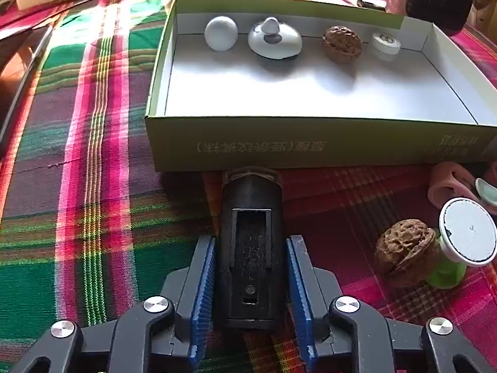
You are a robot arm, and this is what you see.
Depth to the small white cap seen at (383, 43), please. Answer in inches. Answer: 8.9 in.
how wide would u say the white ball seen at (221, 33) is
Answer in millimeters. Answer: 25 mm.
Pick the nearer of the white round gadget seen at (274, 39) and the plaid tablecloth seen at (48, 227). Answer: The plaid tablecloth.
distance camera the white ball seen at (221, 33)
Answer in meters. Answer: 0.213 m.
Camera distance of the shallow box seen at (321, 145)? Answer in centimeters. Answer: 14.4 cm.
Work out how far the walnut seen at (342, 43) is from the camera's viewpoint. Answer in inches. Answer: 8.3 in.
